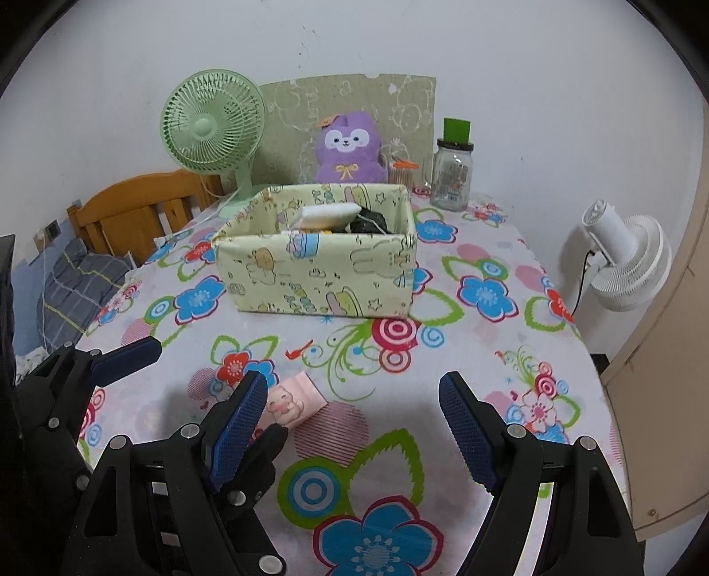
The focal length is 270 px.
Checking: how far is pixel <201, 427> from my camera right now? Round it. around 3 in
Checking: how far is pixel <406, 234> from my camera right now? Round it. around 9 in
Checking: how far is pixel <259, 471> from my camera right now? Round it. around 4 in
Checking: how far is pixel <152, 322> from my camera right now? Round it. around 12 in
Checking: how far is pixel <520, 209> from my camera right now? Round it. around 23 in
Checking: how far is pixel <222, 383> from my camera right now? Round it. around 9 in
